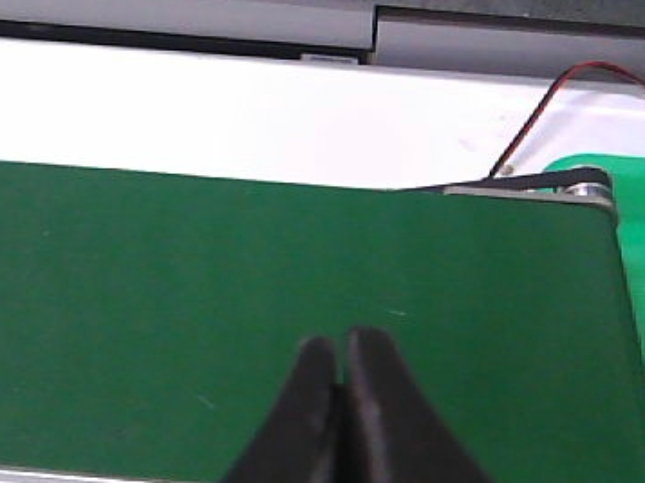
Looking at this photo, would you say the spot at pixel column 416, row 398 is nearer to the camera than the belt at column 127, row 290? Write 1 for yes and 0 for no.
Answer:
1
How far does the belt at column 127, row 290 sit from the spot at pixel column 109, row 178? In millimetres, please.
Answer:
The spot at pixel column 109, row 178 and the belt at column 127, row 290 sit about 67 mm from each other.
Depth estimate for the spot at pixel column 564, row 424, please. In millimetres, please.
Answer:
Measured from the camera, the spot at pixel column 564, row 424 is 329 mm away.
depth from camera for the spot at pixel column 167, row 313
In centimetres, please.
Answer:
The distance between the lens and the spot at pixel column 167, row 313 is 35.8 cm.
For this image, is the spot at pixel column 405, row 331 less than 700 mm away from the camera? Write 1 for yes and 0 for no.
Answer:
1
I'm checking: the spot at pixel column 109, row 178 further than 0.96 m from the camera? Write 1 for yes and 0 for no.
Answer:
0
